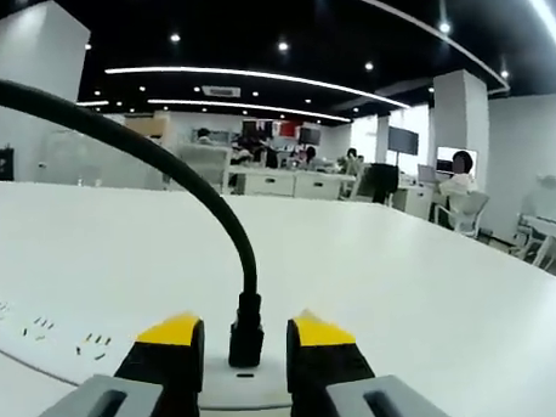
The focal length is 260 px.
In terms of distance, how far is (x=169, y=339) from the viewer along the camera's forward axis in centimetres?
8.4

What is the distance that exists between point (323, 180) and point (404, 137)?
7.244 feet

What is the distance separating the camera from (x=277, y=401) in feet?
0.35

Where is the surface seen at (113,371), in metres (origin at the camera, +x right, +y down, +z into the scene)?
(-0.084, 0.091, 0.097)

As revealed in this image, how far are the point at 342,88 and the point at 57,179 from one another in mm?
5316

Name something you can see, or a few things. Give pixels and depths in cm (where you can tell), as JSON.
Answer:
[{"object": "white port strip", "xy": [33, 326]}, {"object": "black USB plug", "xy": [245, 333], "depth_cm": 12.1}, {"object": "worktop", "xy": [433, 311], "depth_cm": 19.7}]

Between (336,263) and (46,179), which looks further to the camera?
(46,179)

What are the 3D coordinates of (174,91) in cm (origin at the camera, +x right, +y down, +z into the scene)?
(-205.9, -238.0, 453.9)

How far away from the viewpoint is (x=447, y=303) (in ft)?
0.69

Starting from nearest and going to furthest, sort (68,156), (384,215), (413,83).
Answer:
(384,215) → (68,156) → (413,83)

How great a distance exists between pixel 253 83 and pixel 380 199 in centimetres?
392.7

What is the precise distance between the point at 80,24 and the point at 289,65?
382.4 cm

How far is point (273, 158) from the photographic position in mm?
3681

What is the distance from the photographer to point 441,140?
3.62 m

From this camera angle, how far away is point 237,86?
4769mm

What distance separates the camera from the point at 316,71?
15.501ft

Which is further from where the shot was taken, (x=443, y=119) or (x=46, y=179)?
(x=443, y=119)

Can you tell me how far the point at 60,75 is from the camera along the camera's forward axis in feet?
6.06
